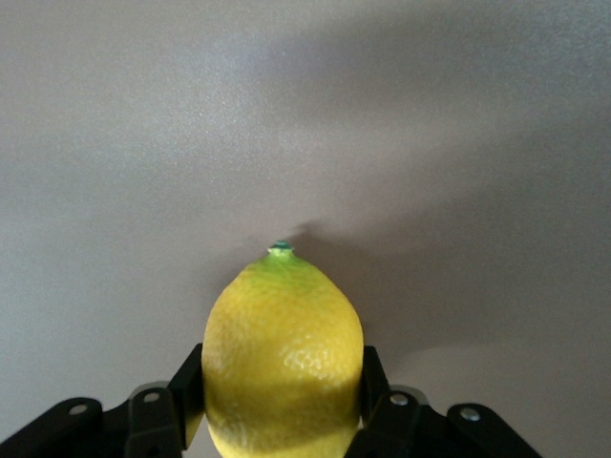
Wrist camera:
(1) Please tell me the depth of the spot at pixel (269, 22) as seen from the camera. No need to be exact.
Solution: Approx. 129mm
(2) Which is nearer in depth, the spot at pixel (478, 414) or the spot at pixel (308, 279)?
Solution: The spot at pixel (478, 414)
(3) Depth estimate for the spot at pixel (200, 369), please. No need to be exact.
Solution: Approx. 135mm
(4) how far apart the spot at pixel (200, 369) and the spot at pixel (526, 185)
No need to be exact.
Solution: Approx. 139mm
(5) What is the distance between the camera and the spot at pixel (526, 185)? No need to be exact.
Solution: Approx. 138mm
